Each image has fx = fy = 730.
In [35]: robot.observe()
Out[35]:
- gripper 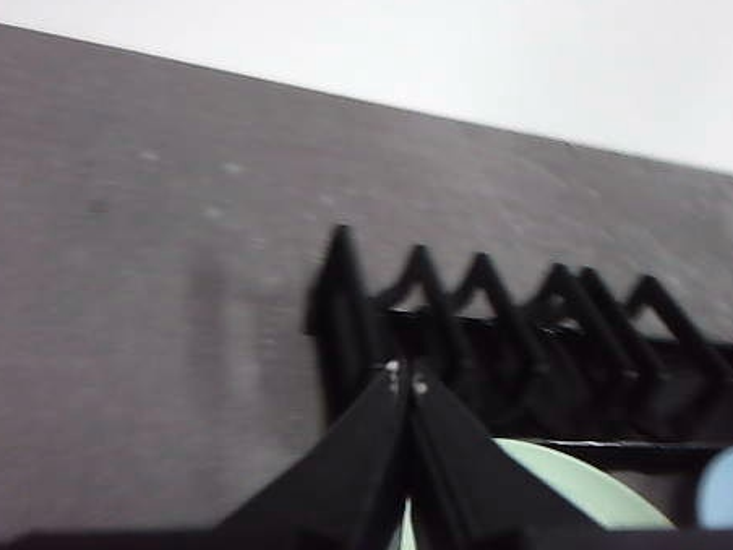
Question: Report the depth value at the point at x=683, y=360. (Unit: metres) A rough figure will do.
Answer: 0.52 m.

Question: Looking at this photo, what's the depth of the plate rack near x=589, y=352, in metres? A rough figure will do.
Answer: 0.49 m from the camera.

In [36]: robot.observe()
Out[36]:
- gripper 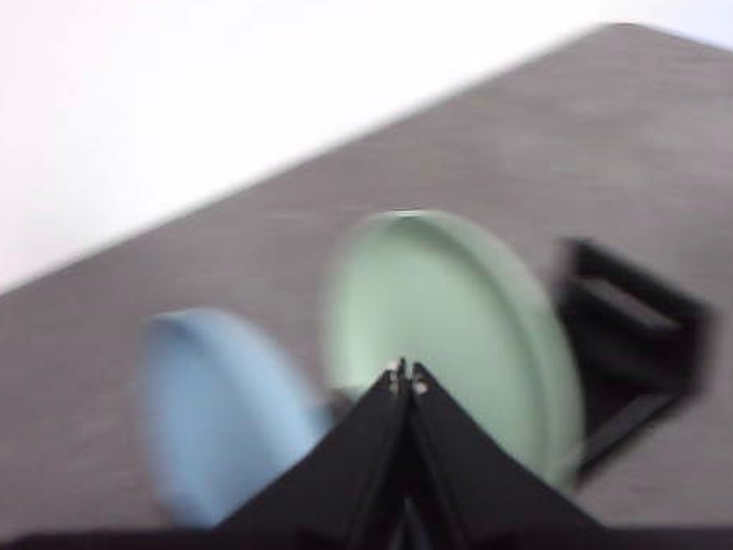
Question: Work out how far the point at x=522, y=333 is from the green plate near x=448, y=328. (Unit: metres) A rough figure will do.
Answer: I'd say 0.06 m.

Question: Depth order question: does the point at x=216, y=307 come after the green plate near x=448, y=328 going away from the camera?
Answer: Yes.

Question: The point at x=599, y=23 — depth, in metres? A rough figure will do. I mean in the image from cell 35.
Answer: The depth is 0.83 m.

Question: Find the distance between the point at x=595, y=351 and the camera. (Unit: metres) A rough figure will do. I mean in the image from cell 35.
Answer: Close to 0.45 m.

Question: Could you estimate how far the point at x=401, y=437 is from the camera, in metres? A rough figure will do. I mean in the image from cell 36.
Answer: The camera is 0.11 m from the point at x=401, y=437.

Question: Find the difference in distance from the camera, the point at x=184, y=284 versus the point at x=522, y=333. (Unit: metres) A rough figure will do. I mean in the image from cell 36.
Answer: by 0.32 m

